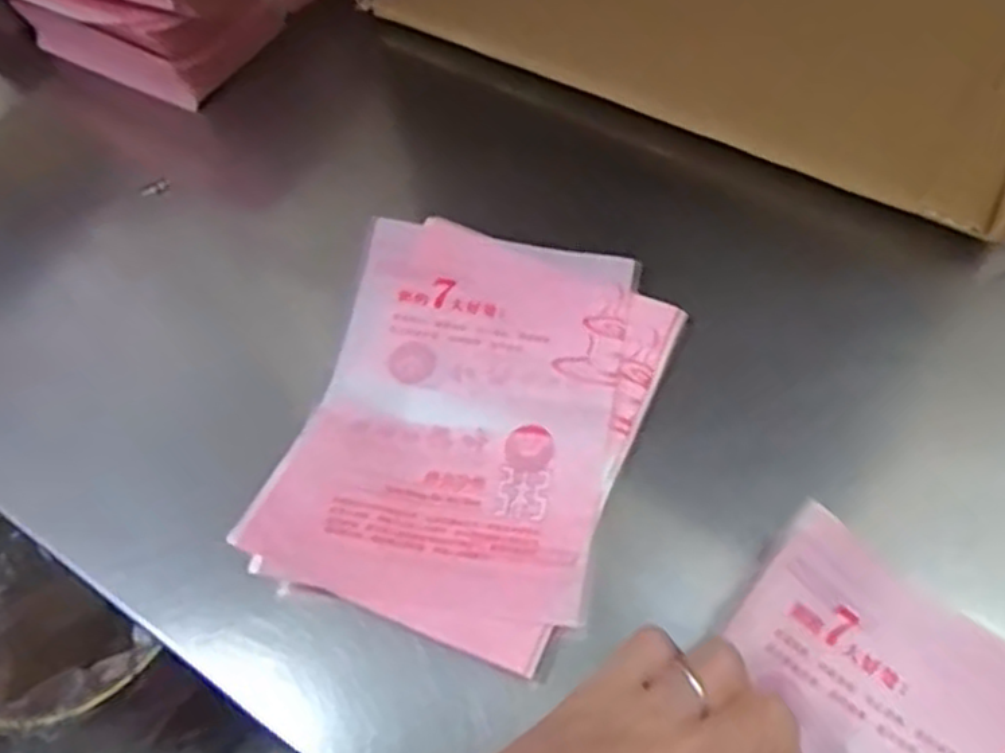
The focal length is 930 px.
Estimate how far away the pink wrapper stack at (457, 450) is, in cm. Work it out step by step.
Endpoints: (559, 249), (407, 631)
True span ≈ 16.7 cm
Span in the image = √((559 - 407)² + (631 - 249)²) = 411 px
Depth = focal length · true span / span in the image = 930 · 16.7 / 411 = 37.8 cm
